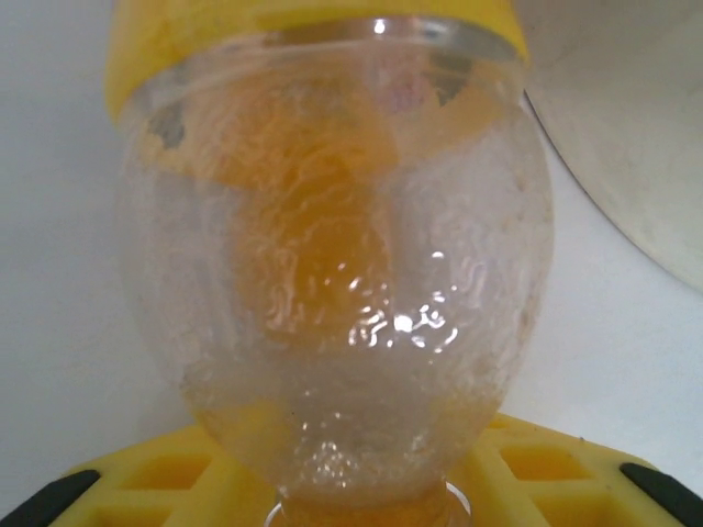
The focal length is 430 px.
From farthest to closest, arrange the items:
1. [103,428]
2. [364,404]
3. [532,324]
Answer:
1. [532,324]
2. [103,428]
3. [364,404]

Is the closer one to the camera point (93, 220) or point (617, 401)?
point (93, 220)

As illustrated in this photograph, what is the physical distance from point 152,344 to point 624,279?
12.2 cm

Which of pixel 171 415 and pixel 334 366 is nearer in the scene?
pixel 334 366

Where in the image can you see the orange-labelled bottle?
[342, 276]

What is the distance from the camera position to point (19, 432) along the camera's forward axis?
0.09 m

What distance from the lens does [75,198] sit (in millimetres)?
92

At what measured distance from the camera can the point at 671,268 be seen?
0.385 ft

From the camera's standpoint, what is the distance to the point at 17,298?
0.09 meters

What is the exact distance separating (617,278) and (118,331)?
0.13 m

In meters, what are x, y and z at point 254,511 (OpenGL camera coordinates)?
(-0.017, -0.042, -0.072)

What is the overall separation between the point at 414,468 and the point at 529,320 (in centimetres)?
6.0

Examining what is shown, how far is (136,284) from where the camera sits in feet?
0.29

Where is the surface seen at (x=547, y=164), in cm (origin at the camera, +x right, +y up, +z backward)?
(5.3, 2.7, -11.6)

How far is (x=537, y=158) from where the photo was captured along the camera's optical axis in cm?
11.6

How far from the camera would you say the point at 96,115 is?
0.09 metres

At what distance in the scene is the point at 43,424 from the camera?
87mm
